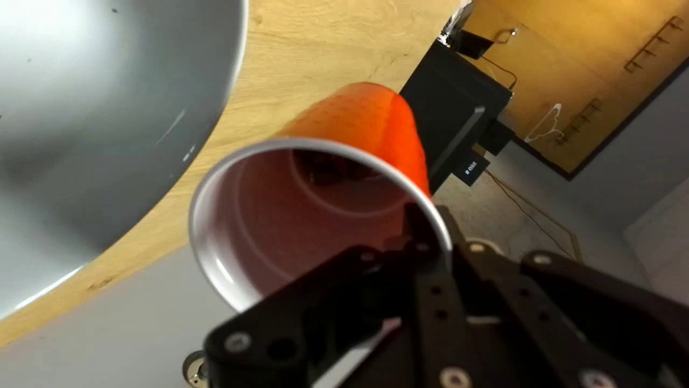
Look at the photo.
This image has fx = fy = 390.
depth of pixel <161, 368>
roughly 35.9cm
what depth is pixel <654, 159> at
roughly 347.3cm
Please tell me the depth of pixel <143, 157> as seen from the camera.
roughly 19.2cm
Pixel <126, 181> vs pixel <119, 292>, which is nearer the lens?
pixel <126, 181>
